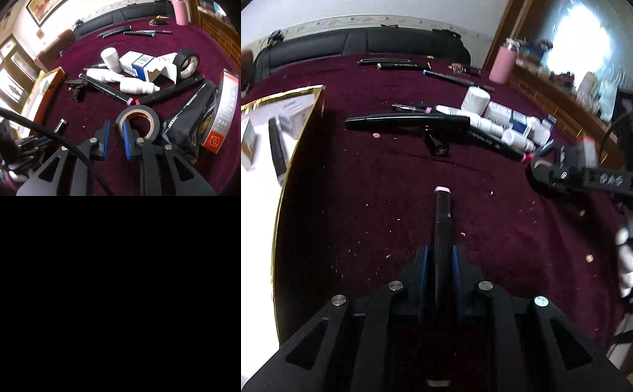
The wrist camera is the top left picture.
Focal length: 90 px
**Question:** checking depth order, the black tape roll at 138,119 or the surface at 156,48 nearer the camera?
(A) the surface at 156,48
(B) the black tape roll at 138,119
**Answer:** B

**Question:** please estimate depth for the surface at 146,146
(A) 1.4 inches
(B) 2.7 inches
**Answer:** B

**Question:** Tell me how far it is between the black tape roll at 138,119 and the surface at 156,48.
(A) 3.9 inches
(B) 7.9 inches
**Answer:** B

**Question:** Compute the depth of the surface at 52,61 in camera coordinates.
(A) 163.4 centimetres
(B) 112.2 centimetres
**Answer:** B

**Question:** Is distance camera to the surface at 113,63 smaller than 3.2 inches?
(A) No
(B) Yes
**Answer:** A

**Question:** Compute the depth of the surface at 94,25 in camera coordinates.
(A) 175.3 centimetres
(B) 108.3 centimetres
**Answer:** B

